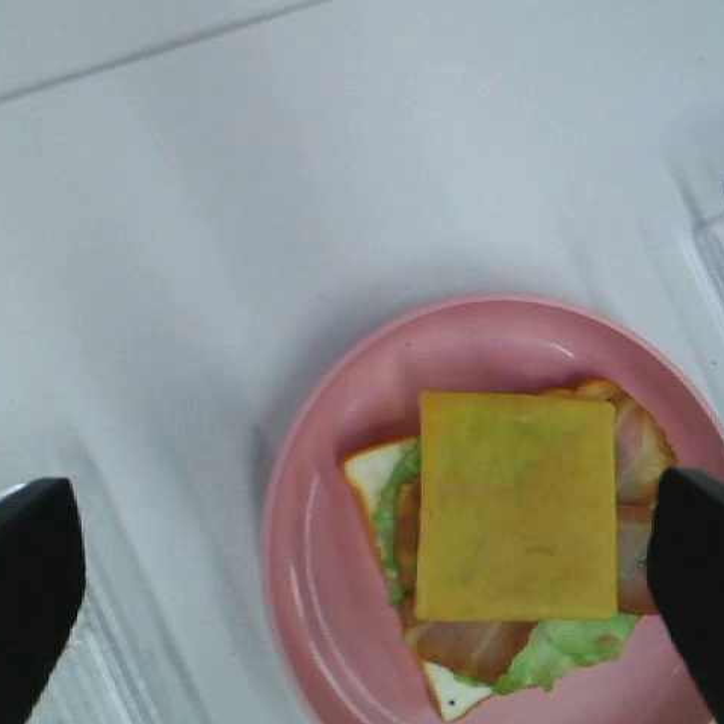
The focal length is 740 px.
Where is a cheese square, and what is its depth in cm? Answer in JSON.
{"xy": [517, 517], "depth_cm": 29.6}
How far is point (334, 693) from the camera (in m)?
0.299
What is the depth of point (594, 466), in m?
0.303
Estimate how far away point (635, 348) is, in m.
0.320
